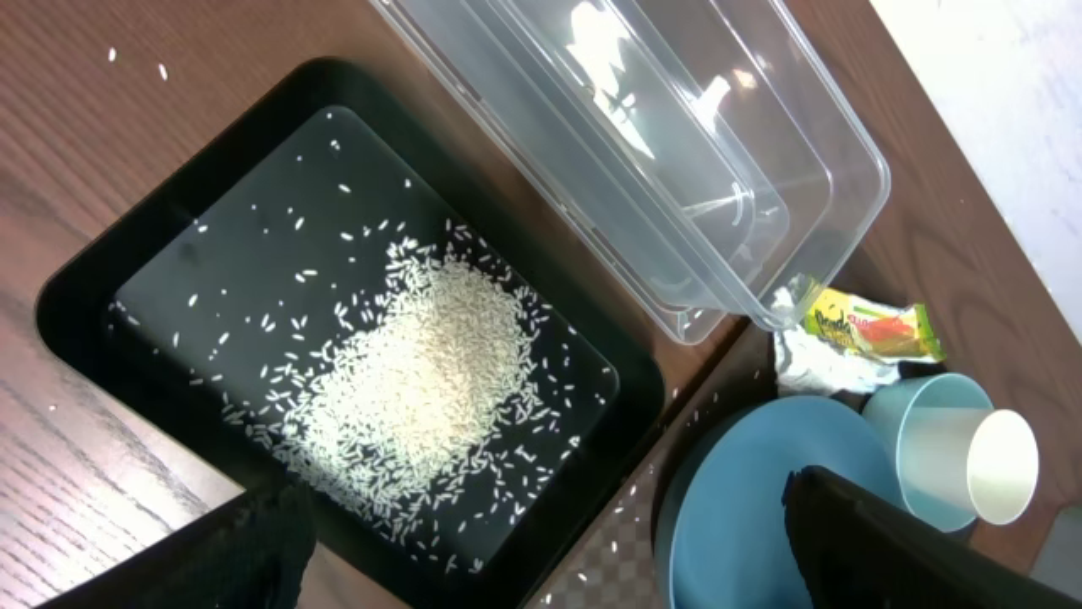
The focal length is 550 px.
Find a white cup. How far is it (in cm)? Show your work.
Position in the image: (967, 454)
Endpoints: (966, 510), (970, 409)
Span in the image = √((970 − 966)² + (510 − 409)²) = 101 px
Actual span ≈ 6.8 cm
Distance = focal length × actual span ÷ span in the image = 550 × 6.8 ÷ 101 = 37.0 cm
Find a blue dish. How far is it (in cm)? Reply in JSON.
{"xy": [722, 555], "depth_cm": 39.0}
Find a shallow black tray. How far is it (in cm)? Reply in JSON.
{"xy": [107, 345], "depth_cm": 26.1}
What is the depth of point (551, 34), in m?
0.350
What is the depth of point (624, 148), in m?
0.253
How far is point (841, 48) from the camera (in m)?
0.454
